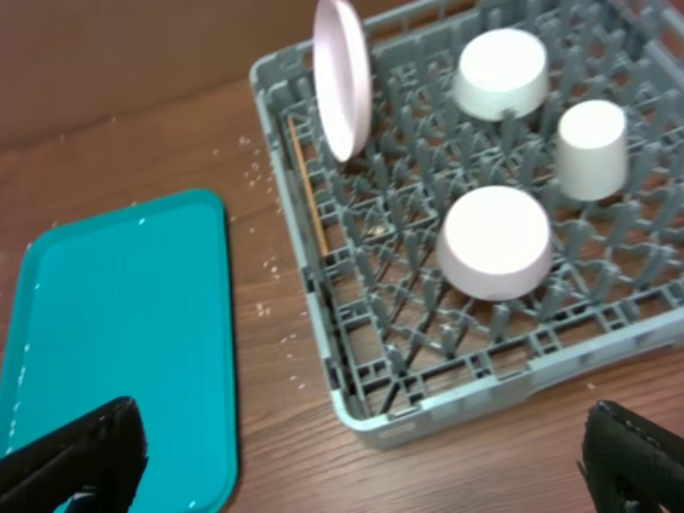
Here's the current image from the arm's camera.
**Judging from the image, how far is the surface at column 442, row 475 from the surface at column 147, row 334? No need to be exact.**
~38cm

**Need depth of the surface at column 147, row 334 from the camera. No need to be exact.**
~58cm

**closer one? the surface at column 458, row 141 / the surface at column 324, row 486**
the surface at column 324, row 486

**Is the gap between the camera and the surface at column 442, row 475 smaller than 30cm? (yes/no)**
no

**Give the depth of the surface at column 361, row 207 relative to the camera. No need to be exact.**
~58cm

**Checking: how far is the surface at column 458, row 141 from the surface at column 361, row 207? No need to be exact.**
~15cm

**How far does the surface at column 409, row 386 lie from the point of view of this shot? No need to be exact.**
~48cm

